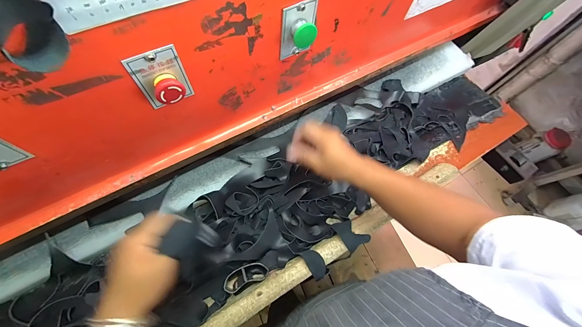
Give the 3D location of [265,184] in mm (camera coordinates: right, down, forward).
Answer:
(-55, 45, 528)

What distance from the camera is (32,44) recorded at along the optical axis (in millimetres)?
216

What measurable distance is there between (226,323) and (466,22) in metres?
0.92

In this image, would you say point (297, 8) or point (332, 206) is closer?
point (297, 8)

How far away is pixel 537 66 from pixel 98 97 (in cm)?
221.7

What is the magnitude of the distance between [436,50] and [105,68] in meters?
0.80

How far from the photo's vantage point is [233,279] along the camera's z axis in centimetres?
46.1

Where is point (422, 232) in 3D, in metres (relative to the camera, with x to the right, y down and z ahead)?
(0.209, 0.110, 0.393)

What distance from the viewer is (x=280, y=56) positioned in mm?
411

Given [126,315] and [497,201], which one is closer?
[126,315]

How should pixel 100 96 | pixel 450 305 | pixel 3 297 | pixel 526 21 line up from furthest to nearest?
pixel 526 21 > pixel 3 297 > pixel 100 96 > pixel 450 305

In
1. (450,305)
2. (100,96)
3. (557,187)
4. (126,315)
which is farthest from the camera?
(557,187)

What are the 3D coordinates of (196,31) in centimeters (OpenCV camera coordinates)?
(-11.4, -16.0, 30.0)

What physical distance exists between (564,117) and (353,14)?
206.5 cm

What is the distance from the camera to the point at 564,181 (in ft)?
5.54

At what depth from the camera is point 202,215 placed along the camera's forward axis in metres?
0.52

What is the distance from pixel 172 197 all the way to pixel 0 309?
1.016ft

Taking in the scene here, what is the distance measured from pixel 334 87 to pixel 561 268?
461mm

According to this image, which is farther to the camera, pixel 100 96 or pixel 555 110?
pixel 555 110

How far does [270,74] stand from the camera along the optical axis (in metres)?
0.44

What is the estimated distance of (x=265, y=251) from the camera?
46.6 centimetres

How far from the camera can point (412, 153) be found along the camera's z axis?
0.57m

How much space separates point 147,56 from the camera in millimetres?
290
